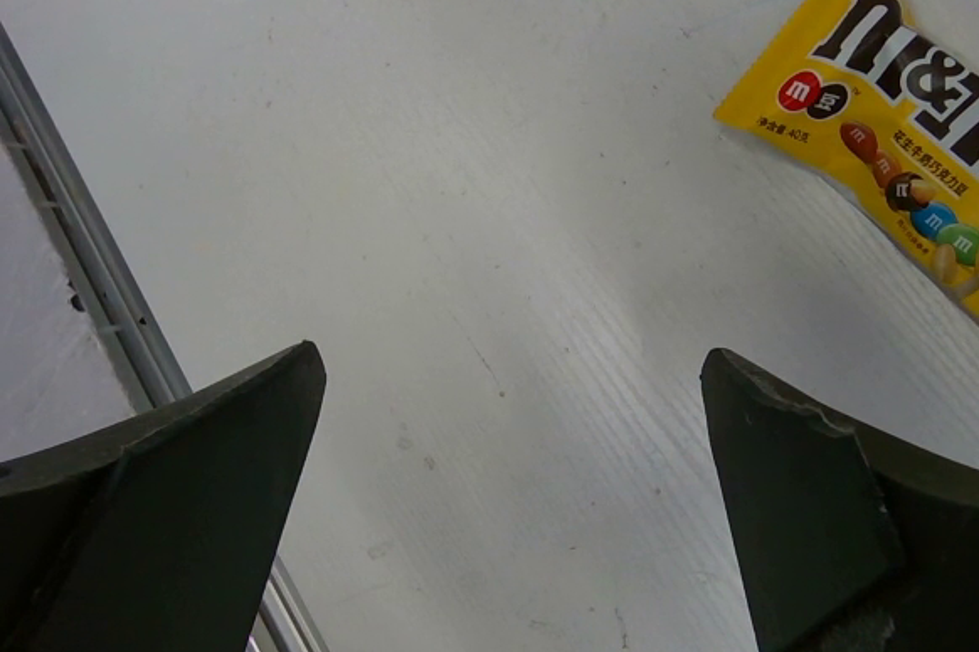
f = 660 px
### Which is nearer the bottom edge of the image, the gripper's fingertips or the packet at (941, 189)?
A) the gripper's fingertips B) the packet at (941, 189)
A)

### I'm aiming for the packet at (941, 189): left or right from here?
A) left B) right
B)

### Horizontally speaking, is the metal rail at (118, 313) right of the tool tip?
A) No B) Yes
A)

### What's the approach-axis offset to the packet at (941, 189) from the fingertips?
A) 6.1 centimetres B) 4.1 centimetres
A)

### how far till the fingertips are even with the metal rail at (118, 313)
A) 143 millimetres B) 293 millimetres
A)

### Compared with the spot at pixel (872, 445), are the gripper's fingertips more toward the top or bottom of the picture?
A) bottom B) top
B)

